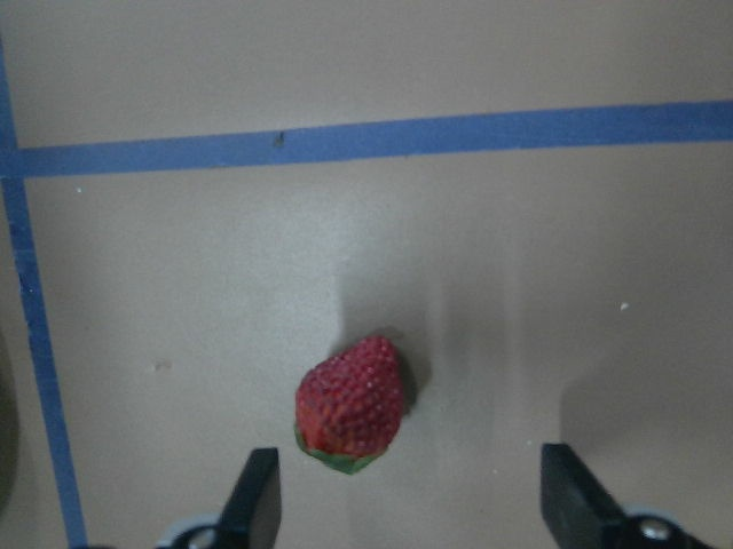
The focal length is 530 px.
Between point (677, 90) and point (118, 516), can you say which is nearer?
point (677, 90)

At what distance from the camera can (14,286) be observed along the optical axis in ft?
0.631

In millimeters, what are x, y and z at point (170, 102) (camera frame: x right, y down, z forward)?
(-61, -53, 163)

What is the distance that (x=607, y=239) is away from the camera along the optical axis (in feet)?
0.470

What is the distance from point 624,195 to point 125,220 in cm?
15.2

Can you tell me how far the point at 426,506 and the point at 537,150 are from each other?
0.380ft

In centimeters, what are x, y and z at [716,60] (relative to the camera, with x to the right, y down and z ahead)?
(8.5, -5.3, 12.9)

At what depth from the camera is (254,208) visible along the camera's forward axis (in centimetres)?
16.4

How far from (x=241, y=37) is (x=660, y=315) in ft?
0.463

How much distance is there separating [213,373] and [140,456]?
4.8 cm

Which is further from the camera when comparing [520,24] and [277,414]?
[277,414]

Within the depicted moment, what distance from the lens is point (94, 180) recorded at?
6.90 inches

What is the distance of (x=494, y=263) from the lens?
0.151m

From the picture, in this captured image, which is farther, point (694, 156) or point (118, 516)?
point (118, 516)

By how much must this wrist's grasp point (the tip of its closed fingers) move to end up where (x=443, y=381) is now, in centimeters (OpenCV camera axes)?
(1.1, -2.6, 0.2)

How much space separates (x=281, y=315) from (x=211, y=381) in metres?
0.037

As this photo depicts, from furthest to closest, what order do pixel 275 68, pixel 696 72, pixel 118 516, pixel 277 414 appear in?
pixel 118 516 → pixel 277 414 → pixel 275 68 → pixel 696 72

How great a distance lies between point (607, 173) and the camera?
0.140 metres

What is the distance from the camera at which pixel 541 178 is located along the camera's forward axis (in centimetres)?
14.4

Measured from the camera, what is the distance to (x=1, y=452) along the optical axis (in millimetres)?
211

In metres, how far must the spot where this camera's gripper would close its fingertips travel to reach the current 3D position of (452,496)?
0.022

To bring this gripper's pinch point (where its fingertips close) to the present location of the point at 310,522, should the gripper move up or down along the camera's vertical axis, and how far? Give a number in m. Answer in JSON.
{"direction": "down", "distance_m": 0.028}

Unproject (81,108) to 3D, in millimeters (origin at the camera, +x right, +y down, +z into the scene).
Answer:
(-92, -54, 171)

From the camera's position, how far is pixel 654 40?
13.1 cm

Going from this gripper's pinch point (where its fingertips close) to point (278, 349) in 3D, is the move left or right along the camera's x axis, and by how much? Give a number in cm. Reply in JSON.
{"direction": "left", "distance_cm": 4.1}

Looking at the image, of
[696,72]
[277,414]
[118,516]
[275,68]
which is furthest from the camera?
[118,516]

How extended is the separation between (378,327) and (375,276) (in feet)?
0.053
